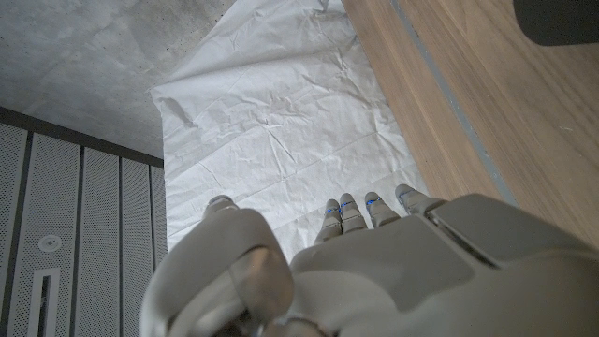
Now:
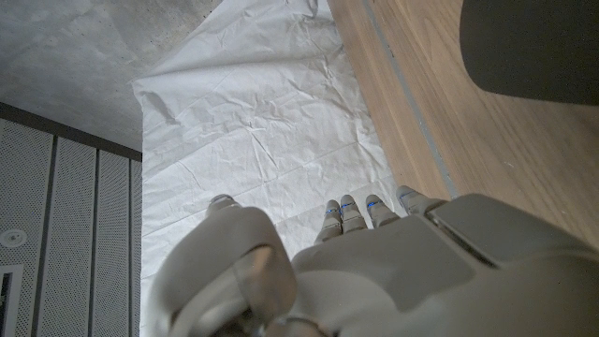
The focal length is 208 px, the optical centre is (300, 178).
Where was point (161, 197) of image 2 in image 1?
[183, 198]
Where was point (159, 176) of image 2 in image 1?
[181, 178]
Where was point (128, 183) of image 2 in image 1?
[149, 188]
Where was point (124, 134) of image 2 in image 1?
[143, 141]
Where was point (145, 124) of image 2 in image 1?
[165, 129]
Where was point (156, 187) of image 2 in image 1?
[178, 189]
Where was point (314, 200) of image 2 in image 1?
[334, 193]
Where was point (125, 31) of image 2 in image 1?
[143, 41]
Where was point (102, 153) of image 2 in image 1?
[124, 160]
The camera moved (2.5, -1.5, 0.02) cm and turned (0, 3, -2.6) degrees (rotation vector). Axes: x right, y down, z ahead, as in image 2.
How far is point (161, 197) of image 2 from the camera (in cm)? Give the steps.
Match in image 1: (183, 198)
Lens distortion: small
Corrected for the turn = (183, 198) rotated by (0, -3, 2.6) degrees = (167, 193)
Disparity in x = 167 - 161 = 6 px, too small to triangulate
Estimated depth ~ 73.6 cm
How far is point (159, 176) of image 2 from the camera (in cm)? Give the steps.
Match in image 1: (181, 178)
Lens distortion: small
Corrected for the turn = (181, 178) rotated by (0, -3, 2.6) degrees = (166, 172)
Disparity in x = 166 - 159 = 7 px, too small to triangulate
Estimated depth ~ 75.9 cm
